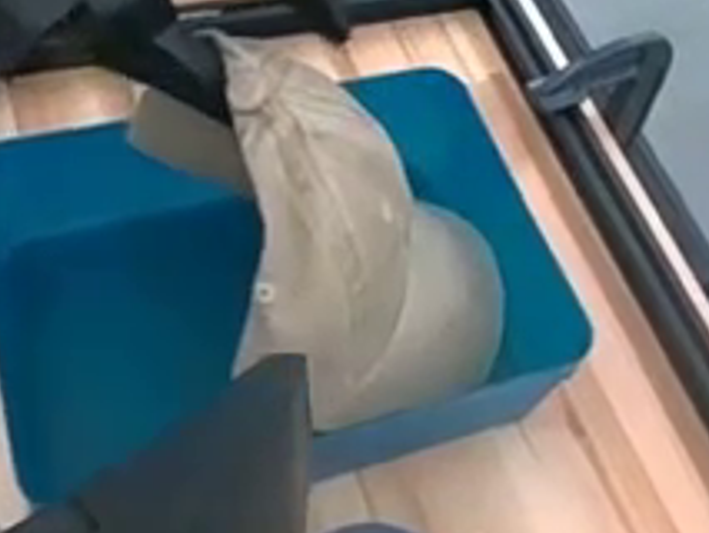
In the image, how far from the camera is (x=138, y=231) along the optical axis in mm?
587

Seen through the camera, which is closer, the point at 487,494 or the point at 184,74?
the point at 184,74

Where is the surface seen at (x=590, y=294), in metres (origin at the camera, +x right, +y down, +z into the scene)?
(0.132, 0.016, 0.592)

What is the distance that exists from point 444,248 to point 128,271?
0.169m

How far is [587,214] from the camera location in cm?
61.9

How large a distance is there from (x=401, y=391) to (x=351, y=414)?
0.030 metres

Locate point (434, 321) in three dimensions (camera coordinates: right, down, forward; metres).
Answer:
(0.037, 0.025, 0.489)

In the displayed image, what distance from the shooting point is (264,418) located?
8.8 cm

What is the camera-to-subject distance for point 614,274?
600 millimetres

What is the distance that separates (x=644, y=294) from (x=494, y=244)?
96 mm

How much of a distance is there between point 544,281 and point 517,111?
16.9 cm

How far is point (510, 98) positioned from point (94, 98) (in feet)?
0.814

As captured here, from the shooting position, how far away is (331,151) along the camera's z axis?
433 millimetres

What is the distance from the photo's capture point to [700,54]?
6.544 ft

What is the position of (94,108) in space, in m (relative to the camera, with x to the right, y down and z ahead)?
(-0.146, -0.091, 0.624)

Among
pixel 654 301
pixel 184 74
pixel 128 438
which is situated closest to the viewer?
pixel 184 74

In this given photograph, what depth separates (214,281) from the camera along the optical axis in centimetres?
57.5

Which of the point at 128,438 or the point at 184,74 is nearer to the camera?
the point at 184,74

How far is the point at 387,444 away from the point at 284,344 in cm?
9.8

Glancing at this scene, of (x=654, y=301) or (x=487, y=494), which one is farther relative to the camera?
(x=654, y=301)

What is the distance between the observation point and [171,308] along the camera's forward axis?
1.850ft

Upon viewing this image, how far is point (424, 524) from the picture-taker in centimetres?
50.9

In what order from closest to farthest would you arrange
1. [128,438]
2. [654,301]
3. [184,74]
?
[184,74]
[128,438]
[654,301]
